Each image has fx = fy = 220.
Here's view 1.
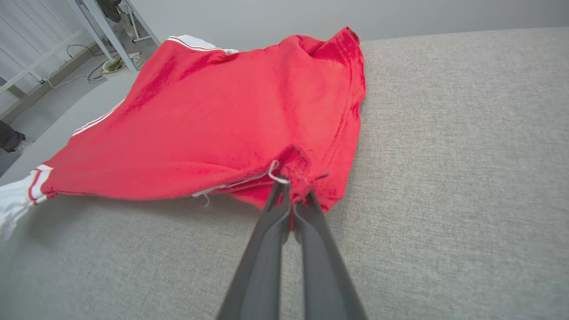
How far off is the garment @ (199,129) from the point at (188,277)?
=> 14.9cm
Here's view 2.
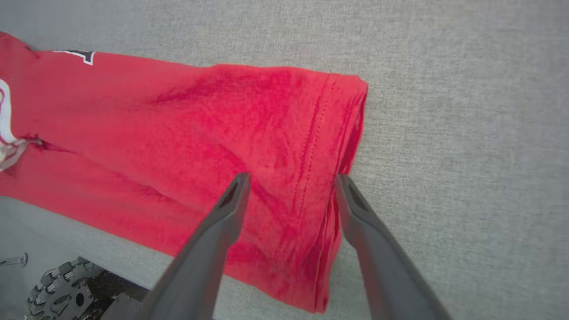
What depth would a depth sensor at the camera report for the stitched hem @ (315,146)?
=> 11.2cm
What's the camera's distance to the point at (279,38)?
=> 15.1cm
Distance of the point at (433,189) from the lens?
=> 11.6cm
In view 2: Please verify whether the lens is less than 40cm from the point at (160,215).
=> yes
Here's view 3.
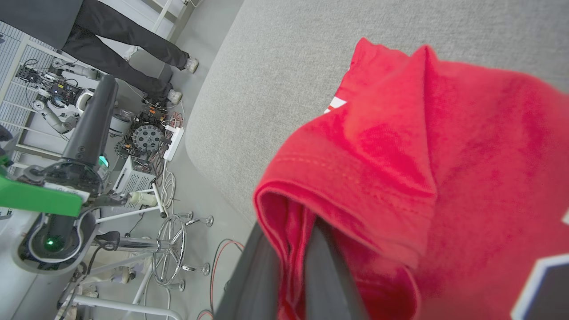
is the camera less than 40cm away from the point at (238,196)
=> yes
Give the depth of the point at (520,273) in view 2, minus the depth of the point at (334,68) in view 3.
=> -11.5cm
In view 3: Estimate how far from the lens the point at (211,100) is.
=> 41.1cm
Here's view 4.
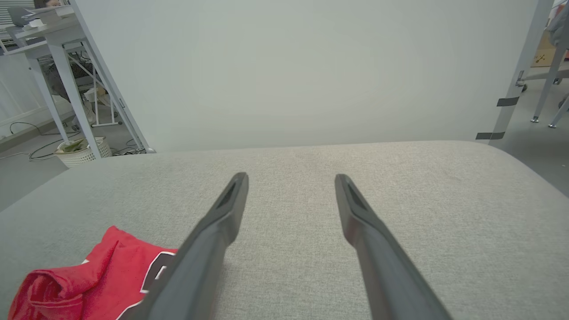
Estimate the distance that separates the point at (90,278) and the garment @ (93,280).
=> 0.3cm
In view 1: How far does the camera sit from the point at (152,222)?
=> 20.4cm
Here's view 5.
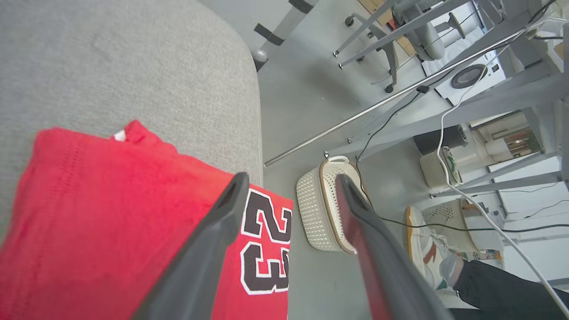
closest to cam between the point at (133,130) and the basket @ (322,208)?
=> the point at (133,130)
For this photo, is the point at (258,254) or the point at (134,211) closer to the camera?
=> the point at (134,211)
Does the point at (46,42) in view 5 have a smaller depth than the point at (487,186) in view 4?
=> yes
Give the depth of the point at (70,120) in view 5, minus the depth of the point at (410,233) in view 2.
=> 3.8cm
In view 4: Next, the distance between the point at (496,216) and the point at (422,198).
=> 8.6cm
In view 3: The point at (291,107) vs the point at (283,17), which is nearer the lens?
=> the point at (291,107)
